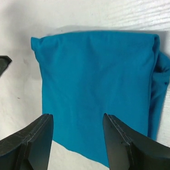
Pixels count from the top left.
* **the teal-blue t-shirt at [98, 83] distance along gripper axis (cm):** 8.9
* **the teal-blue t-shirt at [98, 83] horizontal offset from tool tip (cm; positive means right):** 2.8
